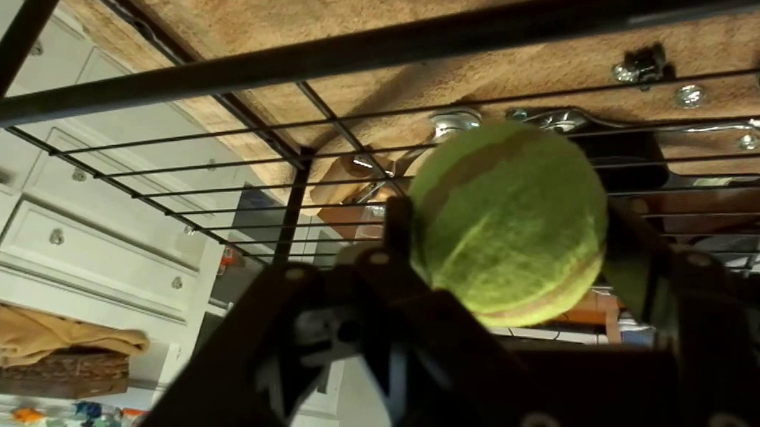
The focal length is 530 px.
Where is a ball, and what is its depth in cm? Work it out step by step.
Pixel: (508, 196)
Edge pixels: (505, 121), (511, 326)
Size in the image = sqrt((511 - 505)**2 + (326 - 121)**2) = 205 px
Physical size ~ 6.0 cm
Distance = focal length * physical size / size in the image = 530 * 6.0 / 205 = 15.5 cm
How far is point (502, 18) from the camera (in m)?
0.170
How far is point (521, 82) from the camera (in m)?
0.417
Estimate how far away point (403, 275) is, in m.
0.114
